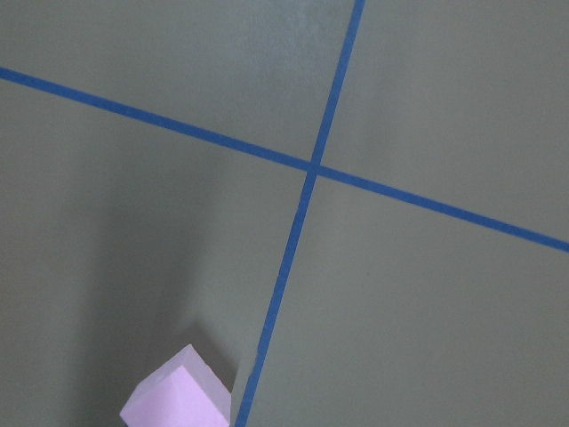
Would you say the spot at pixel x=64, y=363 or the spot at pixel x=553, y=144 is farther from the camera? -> spot at pixel x=553, y=144
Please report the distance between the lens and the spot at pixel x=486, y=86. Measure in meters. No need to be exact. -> 0.43
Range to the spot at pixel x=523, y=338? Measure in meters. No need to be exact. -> 0.42
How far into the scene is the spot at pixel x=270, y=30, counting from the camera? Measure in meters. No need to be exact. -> 0.41
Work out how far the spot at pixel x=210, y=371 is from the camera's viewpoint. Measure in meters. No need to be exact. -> 0.38
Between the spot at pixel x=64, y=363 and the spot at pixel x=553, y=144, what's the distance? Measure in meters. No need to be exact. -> 0.53
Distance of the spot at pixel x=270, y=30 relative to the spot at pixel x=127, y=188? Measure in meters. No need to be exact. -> 0.21
